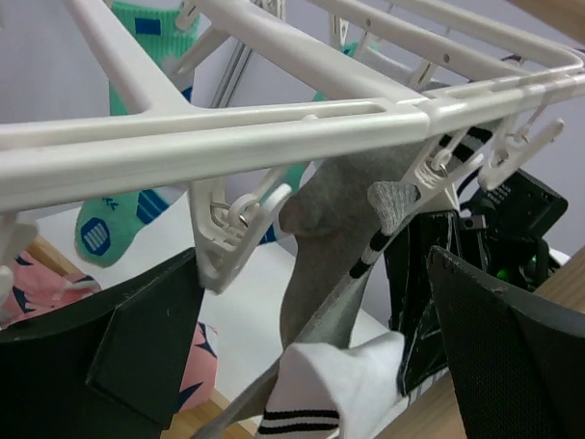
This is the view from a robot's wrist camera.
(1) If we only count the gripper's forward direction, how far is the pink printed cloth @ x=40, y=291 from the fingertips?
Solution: The pink printed cloth @ x=40, y=291 is 10.9 centimetres ahead.
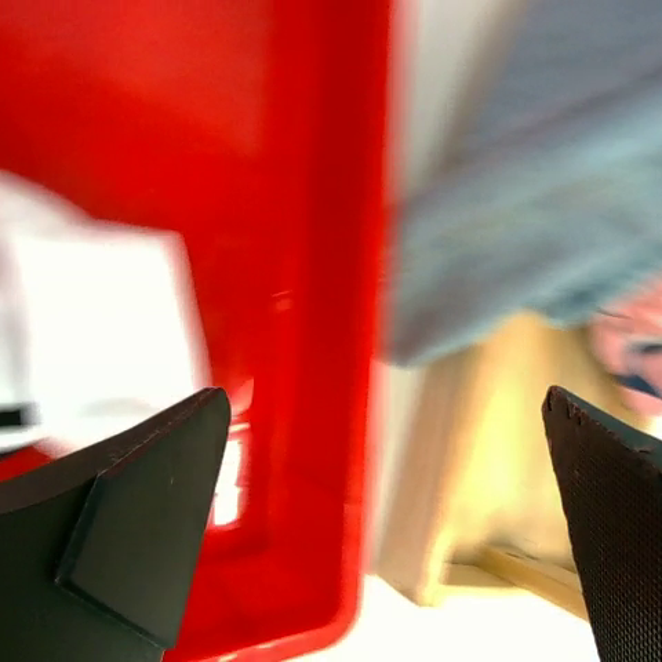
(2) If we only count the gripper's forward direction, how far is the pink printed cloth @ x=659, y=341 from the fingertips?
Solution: The pink printed cloth @ x=659, y=341 is 17.8 centimetres ahead.
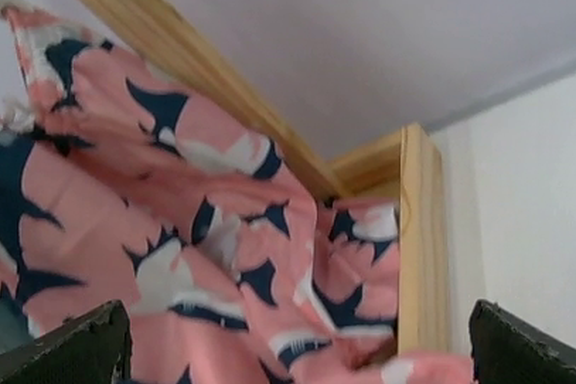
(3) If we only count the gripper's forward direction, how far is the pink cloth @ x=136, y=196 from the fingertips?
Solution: The pink cloth @ x=136, y=196 is 23.6 centimetres ahead.
